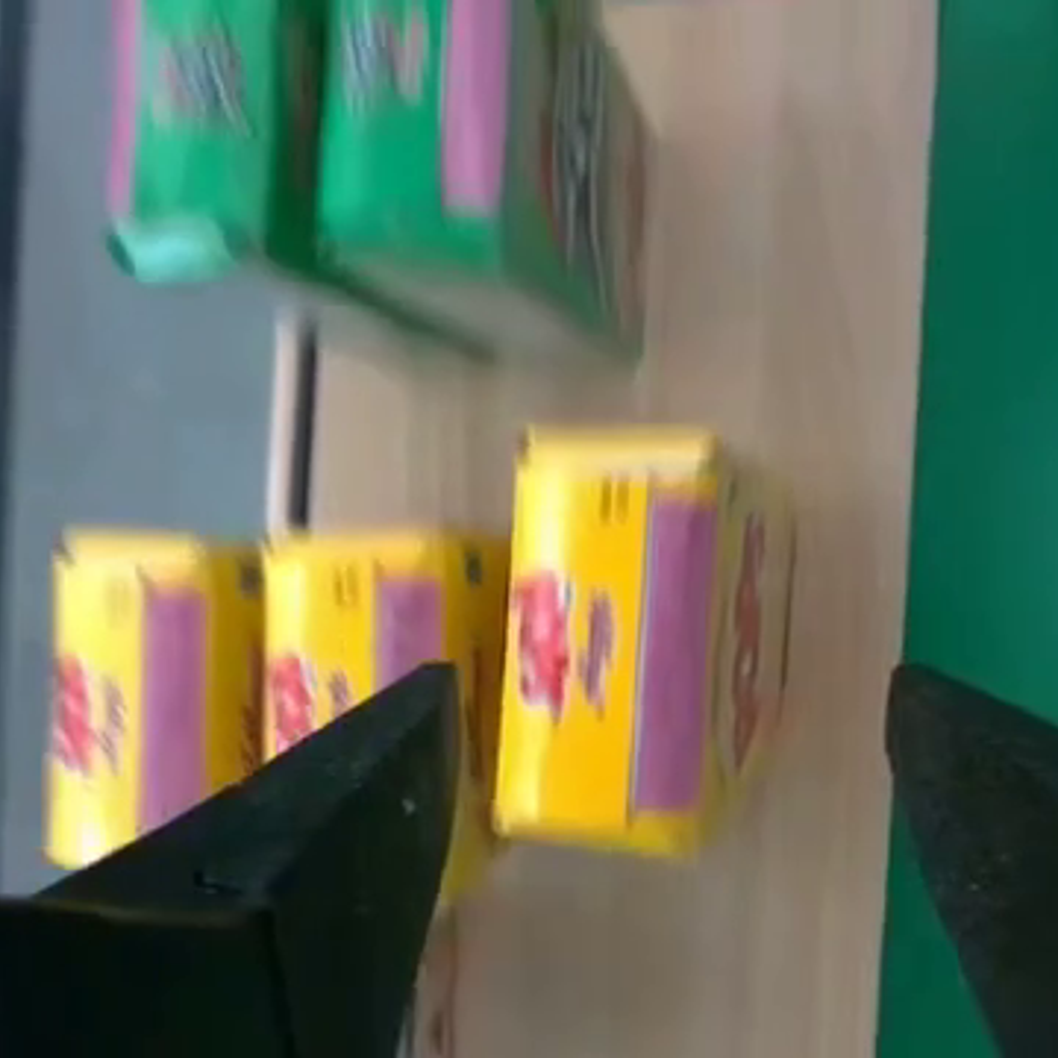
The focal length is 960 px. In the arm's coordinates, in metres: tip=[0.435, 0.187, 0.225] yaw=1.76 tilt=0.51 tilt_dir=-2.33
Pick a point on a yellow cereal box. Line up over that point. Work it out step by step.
Yellow cereal box: pixel (656, 542)
Going straight down, the gripper lands at: (818, 638)
Error right in the picture ≈ -0.015 m
Error up in the picture ≈ 0.022 m
Picture right, in the arm's axes = (cos(yaw), sin(yaw)) = (cos(1.76), sin(1.76)) = (-0.188, 0.982)
Picture up, in the arm's axes = (-sin(yaw), cos(yaw)) = (-0.982, -0.188)
Move = error right × picture right + error up × picture up = -0.015 × (-0.188, 0.982) + 0.022 × (-0.982, -0.188) = (-0.019, -0.019) m
Target = tip + move = (0.435, 0.187) + (-0.019, -0.019) = (0.416, 0.168) m
Length of the move = √((-0.019)² + (-0.019)²) = 0.027 m
Lined up before the move (within 0.02 m)? 0.027 ≥ 0.02, so no
